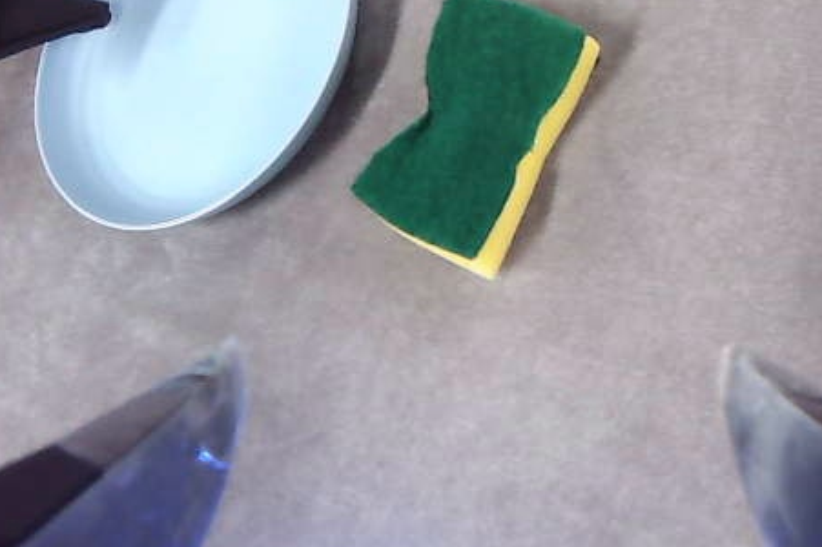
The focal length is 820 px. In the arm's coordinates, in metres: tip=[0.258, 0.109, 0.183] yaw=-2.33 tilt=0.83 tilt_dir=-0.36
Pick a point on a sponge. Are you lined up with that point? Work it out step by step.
Sponge: pixel (449, 185)
Spot straight below the gripper: (679, 462)
Gap right in the image: about -0.072 m
Gap up in the image: about 0.100 m
Image right, in the arm's axes = (cos(yaw), sin(yaw)) = (cos(-2.33), sin(-2.33)) = (-0.688, -0.725)
Image up, in the arm's axes = (-sin(yaw), cos(yaw)) = (0.725, -0.688)
Move = gap right * image right + gap up * image up = -0.072 * (-0.688, -0.725) + 0.100 * (0.725, -0.688) = (0.122, -0.017) m
New position = tip + move = (0.258, 0.109) + (0.122, -0.017) = (0.380, 0.092) m
Distance to move = sqrt(0.122^2 + (-0.017)^2) = 0.123 m
Lined up (within 0.02 m)? 0.123 >= 0.02, so no
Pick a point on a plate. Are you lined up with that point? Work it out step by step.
Plate: pixel (174, 108)
Spot straight below the gripper: (679, 462)
Gap right in the image: about -0.246 m
Gap up in the image: about 0.183 m
Image right, in the arm's axes = (cos(yaw), sin(yaw)) = (cos(-2.33), sin(-2.33)) = (-0.688, -0.725)
Image up, in the arm's axes = (-sin(yaw), cos(yaw)) = (0.725, -0.688)
Move = gap right * image right + gap up * image up = -0.246 * (-0.688, -0.725) + 0.183 * (0.725, -0.688) = (0.302, 0.052) m
New position = tip + move = (0.258, 0.109) + (0.302, 0.052) = (0.560, 0.161) m
Distance to move = sqrt(0.302^2 + 0.052^2) = 0.306 m
Lined up (within 0.02 m)? 0.306 >= 0.02, so no
